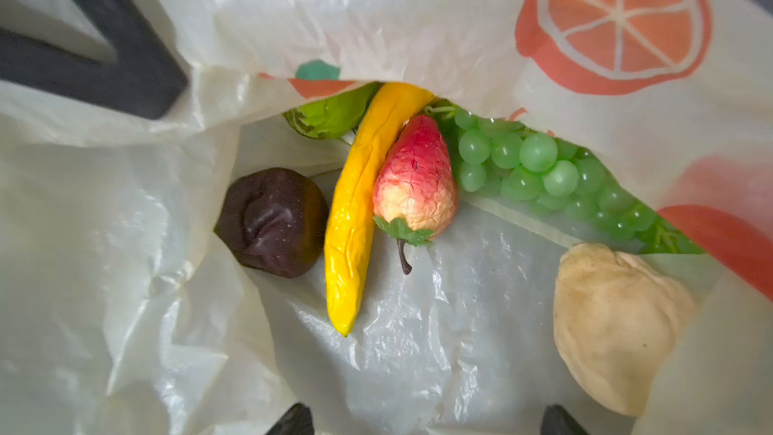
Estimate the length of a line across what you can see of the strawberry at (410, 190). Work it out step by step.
True size ≈ 4.6 cm
Edge pixels: (381, 171), (452, 217)
Apparent size = √((452 − 381)² + (217 − 171)²) = 85 px
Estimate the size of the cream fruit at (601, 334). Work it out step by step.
True size ≈ 6.9 cm
Edge pixels: (576, 381), (642, 259)
Apparent size = √((642 − 576)² + (381 − 259)²) = 139 px
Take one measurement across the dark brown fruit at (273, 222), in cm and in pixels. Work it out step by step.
True size ≈ 5.4 cm
Edge pixels: (260, 270), (288, 168)
Apparent size = √((288 − 260)² + (270 − 168)²) = 106 px
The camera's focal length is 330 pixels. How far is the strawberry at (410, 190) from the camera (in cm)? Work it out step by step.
Depth = focal length × true size ÷ apparent size = 330 × 4.6 ÷ 85 = 17.9 cm
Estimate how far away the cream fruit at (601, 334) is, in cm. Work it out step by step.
Depth = focal length × true size ÷ apparent size = 330 × 6.9 ÷ 139 = 16.4 cm
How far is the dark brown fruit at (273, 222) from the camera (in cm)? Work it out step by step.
Depth = focal length × true size ÷ apparent size = 330 × 5.4 ÷ 106 = 16.8 cm
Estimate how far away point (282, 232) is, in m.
0.173
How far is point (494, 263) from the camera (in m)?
0.218
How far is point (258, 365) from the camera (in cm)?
17.7
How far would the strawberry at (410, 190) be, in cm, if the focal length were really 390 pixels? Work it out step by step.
Depth = focal length × true size ÷ apparent size = 390 × 4.6 ÷ 85 = 21.1 cm
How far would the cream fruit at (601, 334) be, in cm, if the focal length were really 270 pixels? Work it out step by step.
Depth = focal length × true size ÷ apparent size = 270 × 6.9 ÷ 139 = 13.4 cm
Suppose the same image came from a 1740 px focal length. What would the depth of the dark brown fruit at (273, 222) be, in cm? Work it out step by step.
Depth = focal length × true size ÷ apparent size = 1740 × 5.4 ÷ 106 = 88.6 cm
